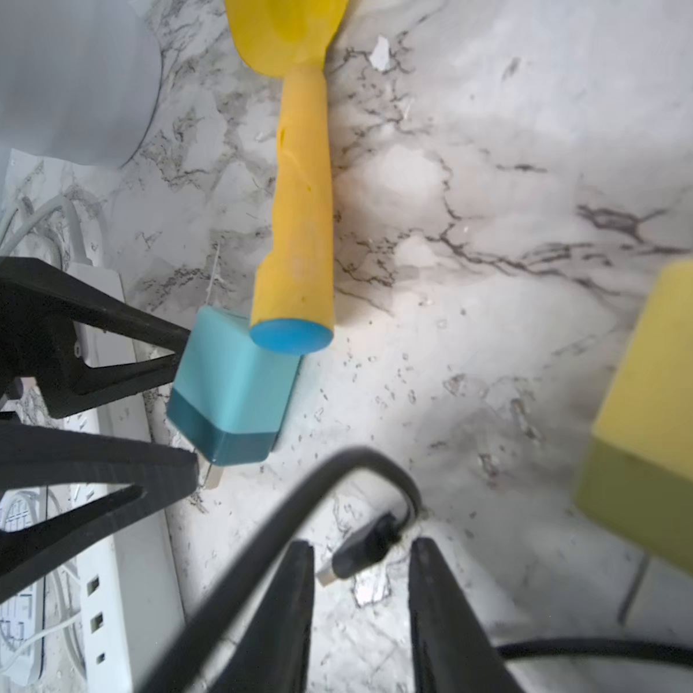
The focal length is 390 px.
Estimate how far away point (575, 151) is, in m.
0.10
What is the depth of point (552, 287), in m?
0.10
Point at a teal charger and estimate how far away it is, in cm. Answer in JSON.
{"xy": [234, 381], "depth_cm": 13.0}
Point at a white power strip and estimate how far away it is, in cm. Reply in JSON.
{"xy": [134, 619], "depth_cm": 15.9}
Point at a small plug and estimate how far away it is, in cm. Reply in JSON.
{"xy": [368, 544], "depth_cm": 11.7}
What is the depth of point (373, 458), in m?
0.12
